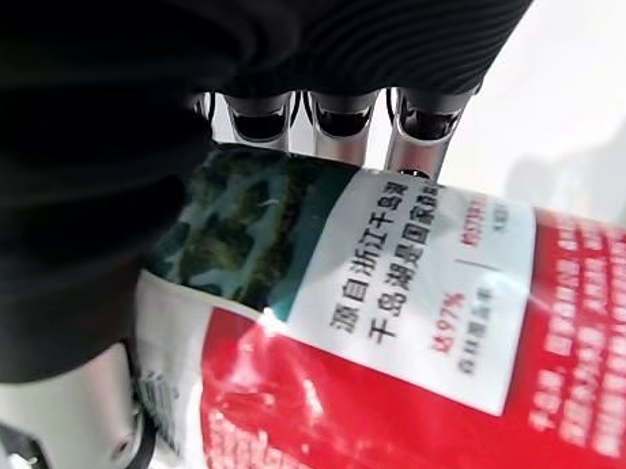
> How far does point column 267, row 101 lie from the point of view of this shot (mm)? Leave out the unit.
104
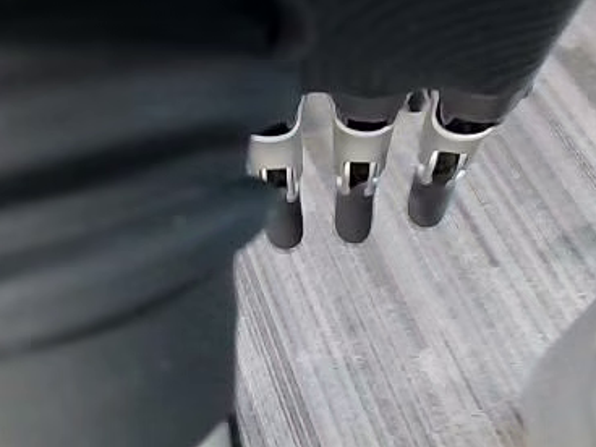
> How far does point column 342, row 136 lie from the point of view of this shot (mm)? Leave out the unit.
136
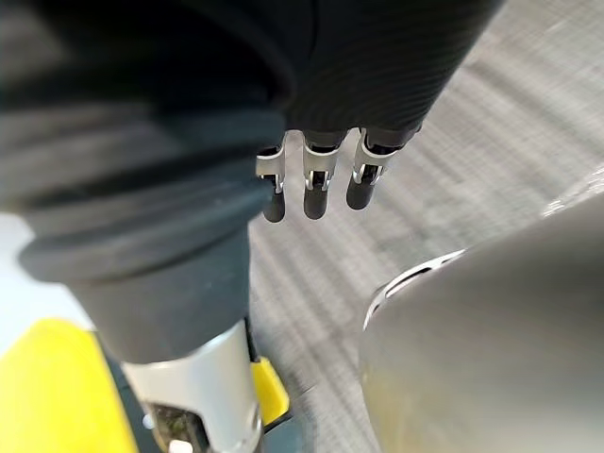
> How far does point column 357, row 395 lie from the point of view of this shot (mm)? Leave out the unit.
530
